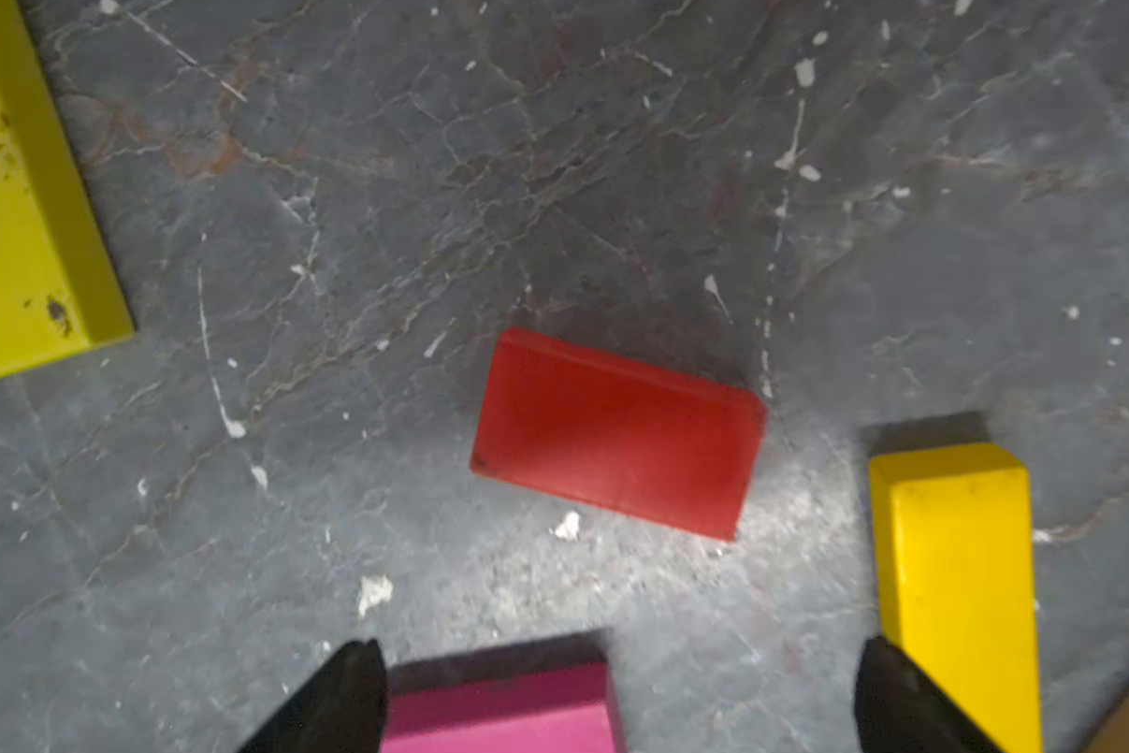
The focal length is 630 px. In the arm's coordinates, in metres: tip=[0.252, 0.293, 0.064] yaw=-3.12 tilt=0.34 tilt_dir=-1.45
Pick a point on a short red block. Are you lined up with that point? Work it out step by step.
Short red block: pixel (627, 437)
Where the gripper would land: (644, 531)
Error right in the image: about -0.004 m
Error up in the image: about 0.020 m
Image right, in the arm's axes = (cos(yaw), sin(yaw)) = (cos(-3.12), sin(-3.12)) = (-1.000, -0.022)
Image up, in the arm's axes = (-sin(yaw), cos(yaw)) = (0.022, -1.000)
Move = error right * image right + error up * image up = -0.004 * (-1.000, -0.022) + 0.020 * (0.022, -1.000) = (0.004, -0.020) m
New position = tip + move = (0.252, 0.293) + (0.004, -0.020) = (0.256, 0.273) m
Distance to move = sqrt(0.004^2 + (-0.020)^2) = 0.02040 m
Lined up (within 0.02 m)? 0.02040 >= 0.02, so no
